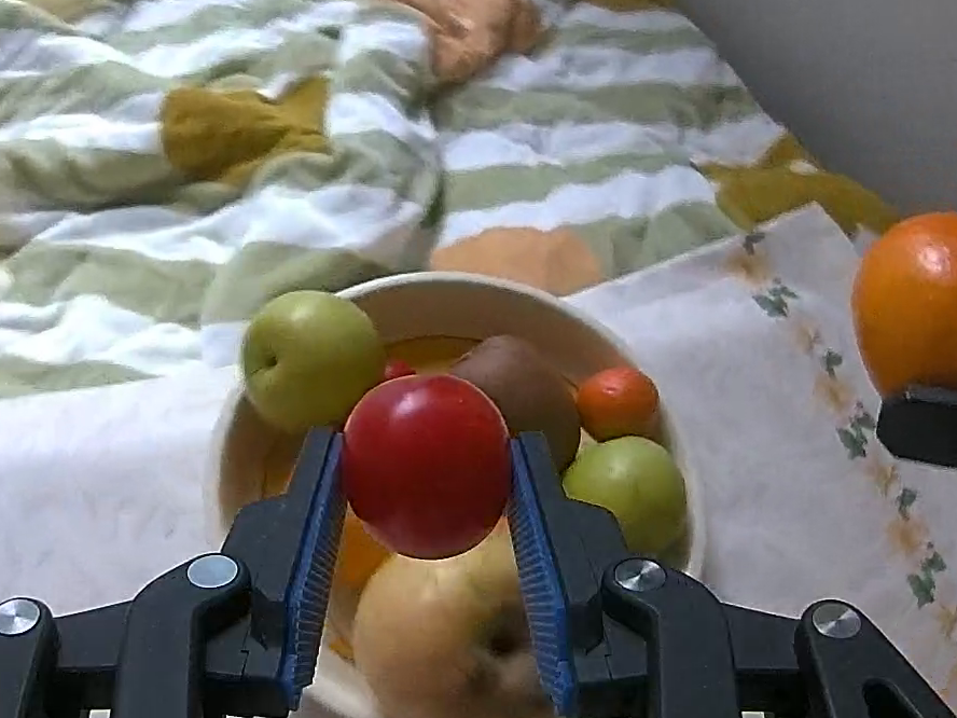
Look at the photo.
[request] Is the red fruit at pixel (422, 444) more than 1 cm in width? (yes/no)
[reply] Yes
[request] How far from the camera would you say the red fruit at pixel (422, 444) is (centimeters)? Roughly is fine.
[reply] 11 cm
